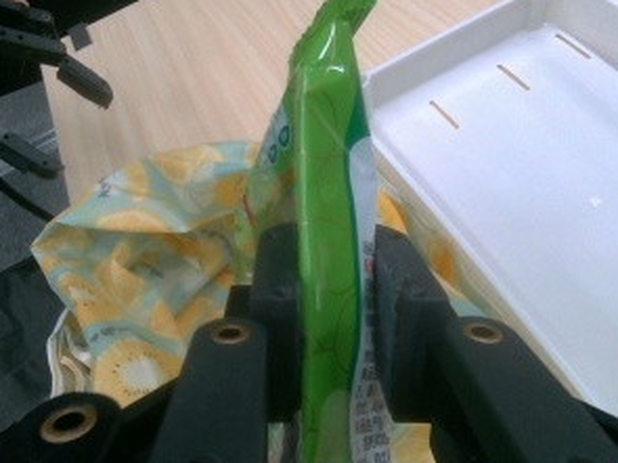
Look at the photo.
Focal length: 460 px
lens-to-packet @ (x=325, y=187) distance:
81 millimetres
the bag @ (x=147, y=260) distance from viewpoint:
286 millimetres
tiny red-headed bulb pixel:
No tiny red-headed bulb in this image
